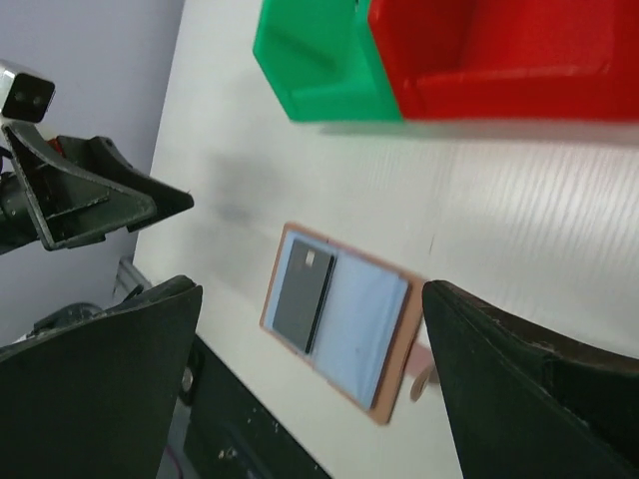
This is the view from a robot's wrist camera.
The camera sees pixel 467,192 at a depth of 23.7 centimeters.
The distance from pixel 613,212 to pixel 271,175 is 28.8 centimeters.
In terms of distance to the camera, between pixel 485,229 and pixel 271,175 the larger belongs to pixel 271,175.
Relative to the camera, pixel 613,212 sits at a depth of 18.1 centimeters.
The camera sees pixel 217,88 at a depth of 51.6 centimeters.
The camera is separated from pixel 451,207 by 24.4 centimeters.
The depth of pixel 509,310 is 21.1 centimeters.
